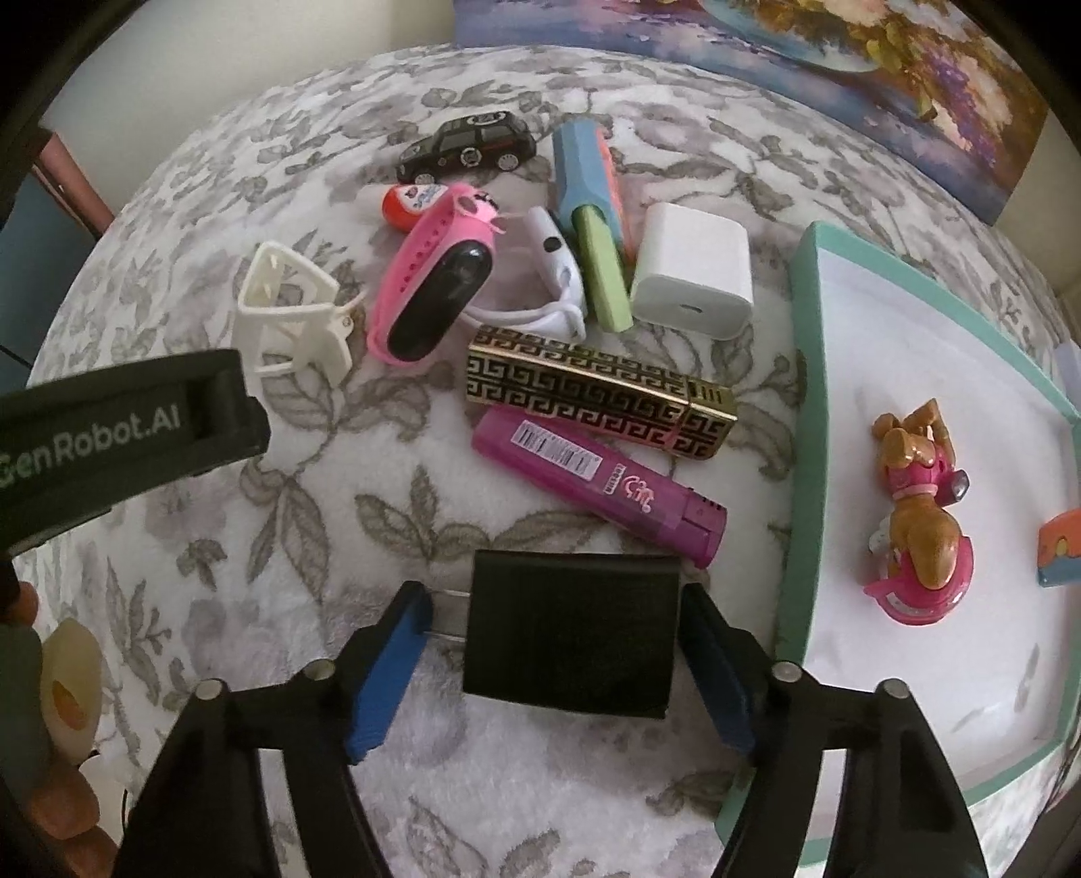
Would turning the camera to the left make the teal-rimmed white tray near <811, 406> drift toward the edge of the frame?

yes

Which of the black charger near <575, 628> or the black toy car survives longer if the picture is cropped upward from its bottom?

the black toy car

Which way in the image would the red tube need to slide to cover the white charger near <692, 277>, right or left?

right

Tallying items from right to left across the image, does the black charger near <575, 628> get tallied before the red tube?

yes

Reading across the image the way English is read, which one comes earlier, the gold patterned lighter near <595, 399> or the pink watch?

the pink watch

